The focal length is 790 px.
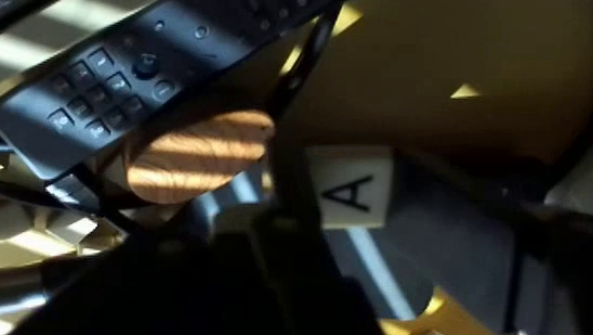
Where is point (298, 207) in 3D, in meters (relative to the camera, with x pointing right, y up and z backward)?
(0.000, -0.007, -0.139)

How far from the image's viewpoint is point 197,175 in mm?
359

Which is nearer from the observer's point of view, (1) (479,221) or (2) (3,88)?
(1) (479,221)

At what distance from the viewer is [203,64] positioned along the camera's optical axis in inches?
13.03

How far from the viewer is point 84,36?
29.8cm

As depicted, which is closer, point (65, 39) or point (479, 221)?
point (479, 221)

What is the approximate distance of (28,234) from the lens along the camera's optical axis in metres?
0.381

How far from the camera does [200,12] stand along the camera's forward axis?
0.315m

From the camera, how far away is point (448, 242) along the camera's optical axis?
136 mm

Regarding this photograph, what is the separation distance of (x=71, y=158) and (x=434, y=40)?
7.24 inches

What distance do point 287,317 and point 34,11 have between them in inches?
8.69

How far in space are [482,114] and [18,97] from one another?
0.242 meters

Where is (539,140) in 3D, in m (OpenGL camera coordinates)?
(0.133, 0.016, -0.455)

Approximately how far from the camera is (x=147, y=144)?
33.6 cm

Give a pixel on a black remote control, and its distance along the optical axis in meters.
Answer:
(185,33), 0.318 meters

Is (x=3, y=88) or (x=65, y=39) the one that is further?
(x=3, y=88)

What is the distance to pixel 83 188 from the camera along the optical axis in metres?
0.355

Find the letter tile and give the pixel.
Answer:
(348, 190)

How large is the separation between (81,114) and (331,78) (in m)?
0.126
